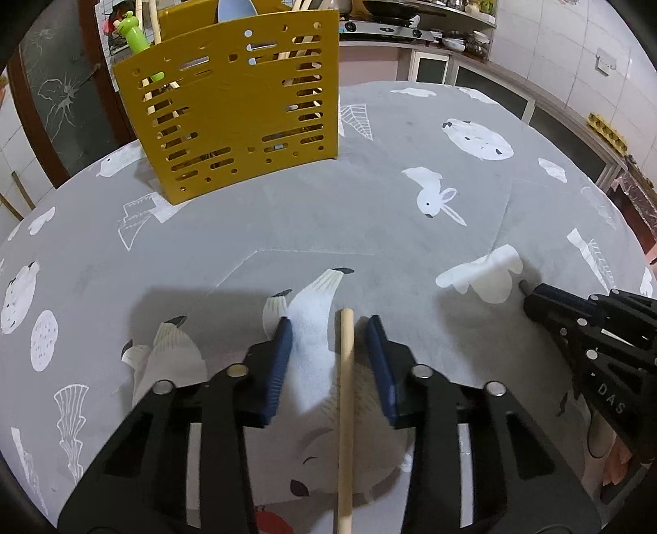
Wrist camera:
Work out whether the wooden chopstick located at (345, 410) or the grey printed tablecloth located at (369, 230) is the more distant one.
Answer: the grey printed tablecloth
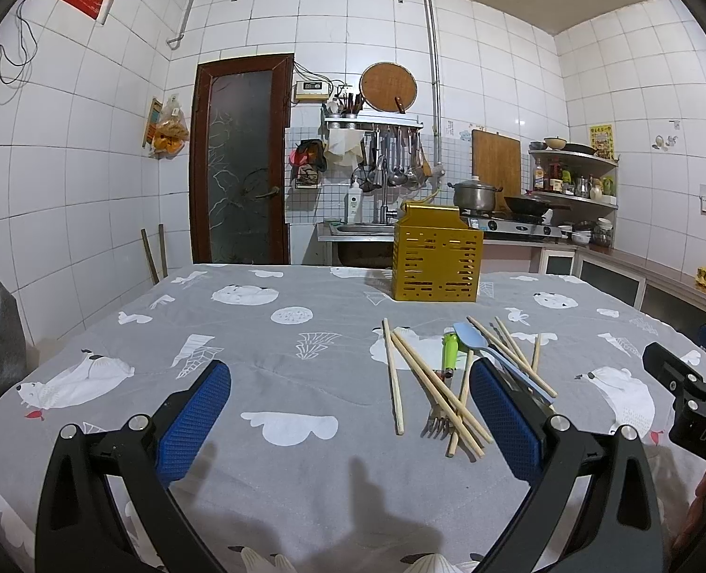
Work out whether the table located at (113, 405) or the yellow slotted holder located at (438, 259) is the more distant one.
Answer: the yellow slotted holder
